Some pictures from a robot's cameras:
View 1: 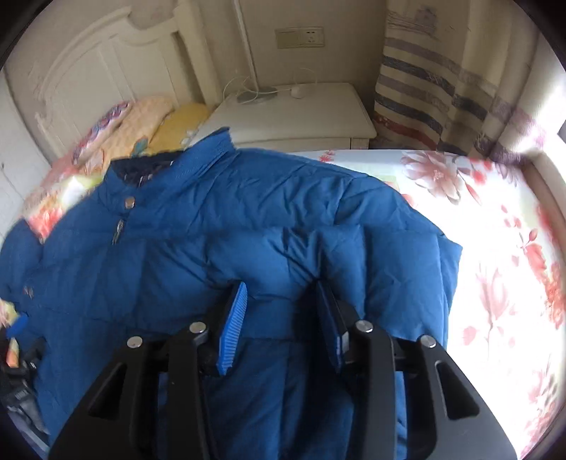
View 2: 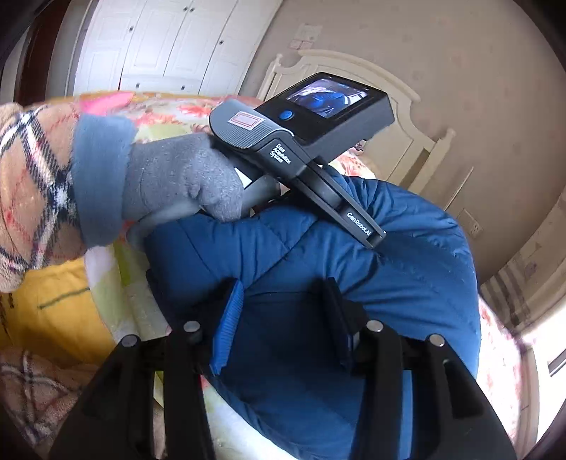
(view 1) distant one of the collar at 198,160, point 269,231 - The collar at 198,160.
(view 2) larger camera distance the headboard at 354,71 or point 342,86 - The headboard at 354,71.
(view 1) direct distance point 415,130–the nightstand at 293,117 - 341 millimetres.
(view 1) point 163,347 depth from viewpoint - 65 millimetres.
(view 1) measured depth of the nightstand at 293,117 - 550 millimetres.
